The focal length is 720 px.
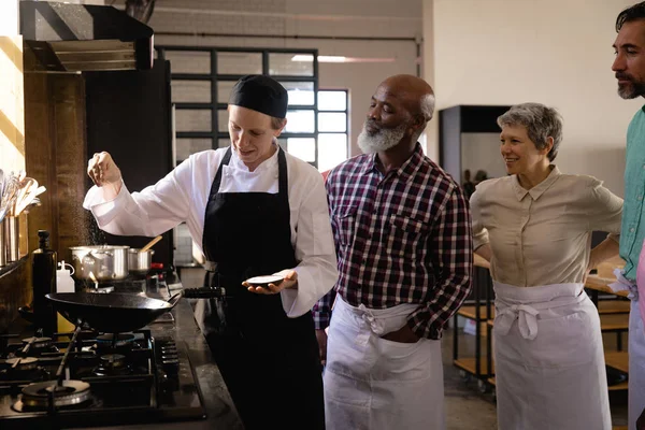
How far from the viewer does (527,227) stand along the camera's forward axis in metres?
2.78

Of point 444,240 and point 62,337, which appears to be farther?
point 444,240

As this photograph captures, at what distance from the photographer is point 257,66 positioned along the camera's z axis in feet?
23.8

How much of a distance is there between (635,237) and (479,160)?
16.3ft

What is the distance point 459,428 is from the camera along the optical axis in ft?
13.9

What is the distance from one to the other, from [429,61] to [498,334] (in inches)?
184

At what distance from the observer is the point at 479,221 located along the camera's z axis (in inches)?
116

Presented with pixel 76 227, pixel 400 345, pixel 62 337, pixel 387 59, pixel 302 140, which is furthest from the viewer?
pixel 387 59

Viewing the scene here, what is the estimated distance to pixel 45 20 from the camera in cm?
264

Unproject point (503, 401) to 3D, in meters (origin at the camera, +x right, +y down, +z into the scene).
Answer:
(0.72, 0.74, 2.84)

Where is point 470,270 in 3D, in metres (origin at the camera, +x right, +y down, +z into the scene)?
(0.50, 0.19, 2.44)

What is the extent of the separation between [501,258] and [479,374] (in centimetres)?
237

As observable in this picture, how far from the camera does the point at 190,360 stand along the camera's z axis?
175cm

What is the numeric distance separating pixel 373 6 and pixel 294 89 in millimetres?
5211

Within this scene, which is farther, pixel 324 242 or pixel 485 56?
pixel 485 56

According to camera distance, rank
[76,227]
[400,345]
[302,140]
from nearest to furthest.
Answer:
[400,345]
[76,227]
[302,140]

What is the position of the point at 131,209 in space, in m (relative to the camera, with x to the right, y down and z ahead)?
(-0.58, -0.02, 2.20)

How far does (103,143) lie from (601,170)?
531cm

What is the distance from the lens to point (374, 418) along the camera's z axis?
2457mm

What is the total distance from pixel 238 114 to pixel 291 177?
0.28m

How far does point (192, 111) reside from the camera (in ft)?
21.4

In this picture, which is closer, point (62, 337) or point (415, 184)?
point (62, 337)

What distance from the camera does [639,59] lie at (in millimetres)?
2145
